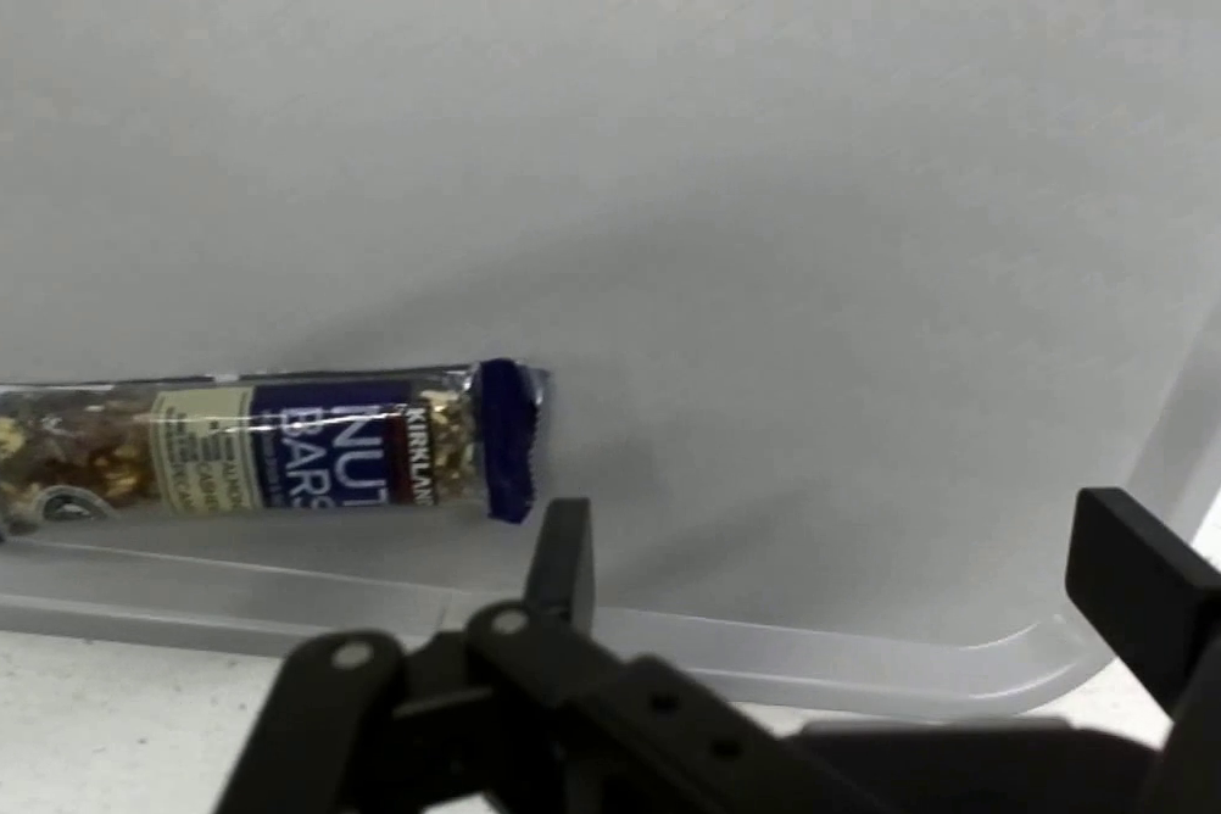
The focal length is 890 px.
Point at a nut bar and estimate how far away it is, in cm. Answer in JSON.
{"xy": [212, 452], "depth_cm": 22.8}
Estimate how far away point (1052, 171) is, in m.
0.24
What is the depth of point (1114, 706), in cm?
33.8
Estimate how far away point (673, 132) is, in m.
0.23
